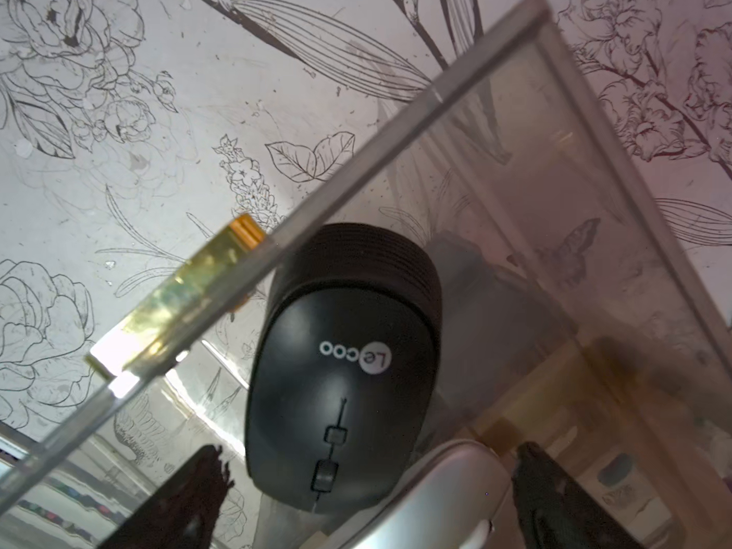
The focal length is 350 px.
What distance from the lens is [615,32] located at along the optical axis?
27.1cm

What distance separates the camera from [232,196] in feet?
0.869

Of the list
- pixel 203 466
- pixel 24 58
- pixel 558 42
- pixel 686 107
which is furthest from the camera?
pixel 686 107

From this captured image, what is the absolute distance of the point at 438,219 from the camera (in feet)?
0.957

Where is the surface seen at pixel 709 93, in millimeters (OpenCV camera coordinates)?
(294, -145, 295)

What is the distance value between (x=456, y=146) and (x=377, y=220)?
0.083 metres

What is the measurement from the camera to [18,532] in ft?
1.017

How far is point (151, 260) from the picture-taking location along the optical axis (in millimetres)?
269

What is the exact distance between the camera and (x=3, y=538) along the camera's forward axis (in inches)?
12.19

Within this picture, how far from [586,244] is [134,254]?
37.9cm

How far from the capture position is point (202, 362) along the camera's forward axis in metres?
0.295

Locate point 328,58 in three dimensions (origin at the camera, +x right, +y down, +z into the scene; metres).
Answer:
(-0.027, -0.145, 0.249)

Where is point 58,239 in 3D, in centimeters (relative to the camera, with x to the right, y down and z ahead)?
(-22.4, -2.4, 25.6)

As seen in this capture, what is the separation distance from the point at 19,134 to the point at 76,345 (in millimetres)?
146

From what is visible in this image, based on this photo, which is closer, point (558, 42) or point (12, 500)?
point (558, 42)

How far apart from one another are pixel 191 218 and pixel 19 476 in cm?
25.0

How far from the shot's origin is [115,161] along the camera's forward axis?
24.8 cm

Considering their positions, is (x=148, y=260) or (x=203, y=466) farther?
(x=148, y=260)

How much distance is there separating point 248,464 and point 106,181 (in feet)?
0.753

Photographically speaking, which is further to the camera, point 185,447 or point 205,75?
point 185,447

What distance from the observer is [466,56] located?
10.31 inches

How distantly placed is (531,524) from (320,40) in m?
0.275

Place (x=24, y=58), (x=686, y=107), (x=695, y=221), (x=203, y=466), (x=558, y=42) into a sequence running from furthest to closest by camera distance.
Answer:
1. (x=695, y=221)
2. (x=686, y=107)
3. (x=558, y=42)
4. (x=24, y=58)
5. (x=203, y=466)
